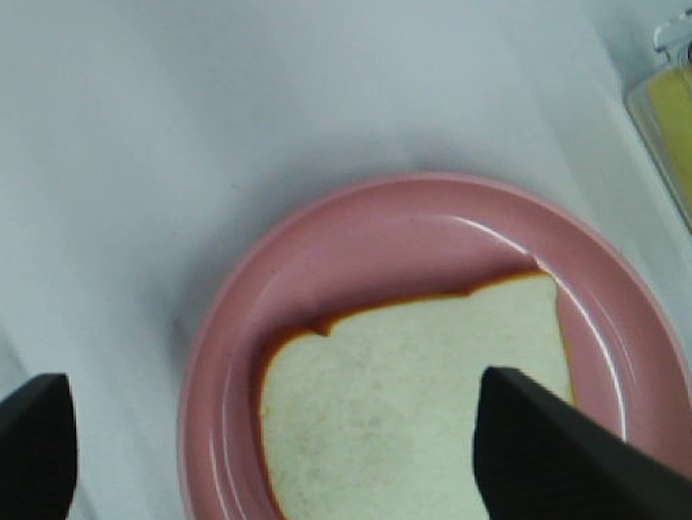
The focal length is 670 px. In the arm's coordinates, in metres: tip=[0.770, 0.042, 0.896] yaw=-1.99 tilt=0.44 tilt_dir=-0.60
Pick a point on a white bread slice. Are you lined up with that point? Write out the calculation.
White bread slice: pixel (367, 406)
Spot straight below the gripper: (232, 345)
Gap right in the picture ≈ 0.054 m
Gap up in the picture ≈ -0.022 m
Picture right, in the arm's axes = (cos(yaw), sin(yaw)) = (cos(-1.99), sin(-1.99)) = (-0.407, -0.913)
Picture up, in the arm's axes = (-sin(yaw), cos(yaw)) = (0.913, -0.407)
Move = gap right × picture right + gap up × picture up = 0.054 × (-0.407, -0.913) + (-0.022) × (0.913, -0.407) = (-0.042, -0.040) m
New position = tip + move = (0.770, 0.042) + (-0.042, -0.040) = (0.728, 0.002) m
Distance to move = √((-0.042)² + (-0.040)²) = 0.058 m
Lined up (within 0.02 m)? 0.058 ≥ 0.02, so no
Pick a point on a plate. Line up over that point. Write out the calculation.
Plate: pixel (379, 240)
Spot straight below the gripper: (232, 345)
Gap right in the picture ≈ 0.063 m
Gap up in the picture ≈ 0.045 m
Picture right, in the arm's axes = (cos(yaw), sin(yaw)) = (cos(-1.99), sin(-1.99)) = (-0.407, -0.913)
Picture up, in the arm's axes = (-sin(yaw), cos(yaw)) = (0.913, -0.407)
Move = gap right × picture right + gap up × picture up = 0.063 × (-0.407, -0.913) + 0.045 × (0.913, -0.407) = (0.015, -0.076) m
New position = tip + move = (0.770, 0.042) + (0.015, -0.076) = (0.785, -0.034) m
Distance to move = √(0.015² + (-0.076)²) = 0.077 m
Already lined up (within 0.02 m)? 0.077 ≥ 0.02, so no
